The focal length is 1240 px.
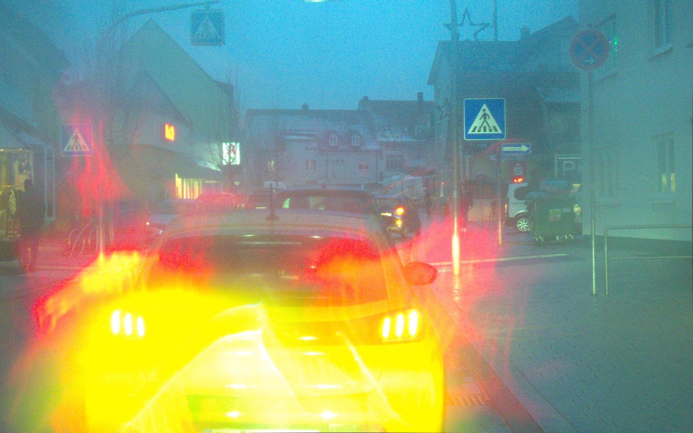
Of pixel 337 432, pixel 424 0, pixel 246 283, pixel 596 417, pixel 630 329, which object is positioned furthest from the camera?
pixel 424 0

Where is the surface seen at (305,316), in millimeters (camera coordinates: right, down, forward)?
(-168, 449, 5350)

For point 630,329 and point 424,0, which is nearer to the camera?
point 630,329

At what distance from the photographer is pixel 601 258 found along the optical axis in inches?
951

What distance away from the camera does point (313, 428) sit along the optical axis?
5290 millimetres

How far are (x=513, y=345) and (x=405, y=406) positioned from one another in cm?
682

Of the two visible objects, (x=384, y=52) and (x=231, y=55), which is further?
(x=231, y=55)

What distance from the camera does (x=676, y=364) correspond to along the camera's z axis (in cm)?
1035

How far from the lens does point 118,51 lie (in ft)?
111

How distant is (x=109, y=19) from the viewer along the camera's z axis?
32.9m

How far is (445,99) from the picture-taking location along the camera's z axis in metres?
22.3

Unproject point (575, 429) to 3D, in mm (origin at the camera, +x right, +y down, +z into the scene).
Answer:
(1474, 1373, 7865)

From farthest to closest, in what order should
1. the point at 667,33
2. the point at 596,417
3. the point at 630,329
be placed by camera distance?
the point at 667,33 > the point at 630,329 > the point at 596,417

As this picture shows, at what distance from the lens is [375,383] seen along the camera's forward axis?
212 inches

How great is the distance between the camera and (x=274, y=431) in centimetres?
530

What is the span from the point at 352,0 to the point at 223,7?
23.1 ft

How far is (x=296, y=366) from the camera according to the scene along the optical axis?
5.33m

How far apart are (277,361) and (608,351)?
6682mm

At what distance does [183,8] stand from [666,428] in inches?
877

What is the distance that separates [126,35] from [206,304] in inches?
1138

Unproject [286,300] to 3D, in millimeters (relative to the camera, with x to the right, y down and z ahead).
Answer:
(-253, 387, 5442)

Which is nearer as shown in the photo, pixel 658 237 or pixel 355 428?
pixel 355 428

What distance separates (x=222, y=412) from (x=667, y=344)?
7344mm
